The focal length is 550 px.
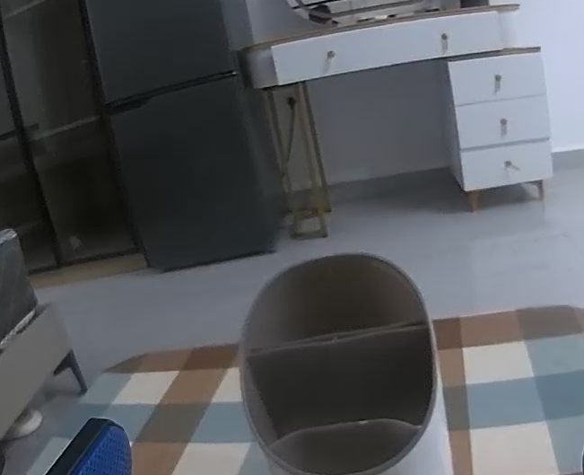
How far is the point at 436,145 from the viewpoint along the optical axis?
7.449ft

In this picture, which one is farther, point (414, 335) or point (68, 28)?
point (68, 28)

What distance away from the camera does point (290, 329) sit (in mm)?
329

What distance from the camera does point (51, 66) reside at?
1869mm

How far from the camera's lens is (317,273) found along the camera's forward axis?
0.332 meters

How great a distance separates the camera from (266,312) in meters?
0.326

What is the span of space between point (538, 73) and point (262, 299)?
169.9cm

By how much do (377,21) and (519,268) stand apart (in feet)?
2.962

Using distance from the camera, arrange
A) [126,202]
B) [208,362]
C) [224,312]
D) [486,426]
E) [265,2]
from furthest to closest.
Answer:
[265,2]
[126,202]
[224,312]
[208,362]
[486,426]

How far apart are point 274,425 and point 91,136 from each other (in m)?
1.855

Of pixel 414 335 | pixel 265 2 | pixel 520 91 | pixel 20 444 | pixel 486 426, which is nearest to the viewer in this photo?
pixel 414 335

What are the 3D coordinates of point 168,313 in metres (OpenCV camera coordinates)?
(-0.379, 0.227, 1.644)

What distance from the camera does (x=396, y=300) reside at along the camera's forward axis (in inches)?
12.21

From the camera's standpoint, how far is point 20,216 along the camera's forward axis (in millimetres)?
2096

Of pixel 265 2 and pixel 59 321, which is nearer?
pixel 59 321

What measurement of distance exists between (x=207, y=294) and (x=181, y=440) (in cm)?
126.0

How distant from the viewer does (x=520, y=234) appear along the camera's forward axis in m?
1.628

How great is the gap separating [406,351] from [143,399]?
361mm

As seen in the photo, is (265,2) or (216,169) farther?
(265,2)

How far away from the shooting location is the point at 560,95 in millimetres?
2116

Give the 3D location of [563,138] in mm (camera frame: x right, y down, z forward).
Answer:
(1174, -446, 2181)

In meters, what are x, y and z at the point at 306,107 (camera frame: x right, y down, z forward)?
(0.051, -0.519, 2.170)

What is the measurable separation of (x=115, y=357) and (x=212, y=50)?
0.988 metres
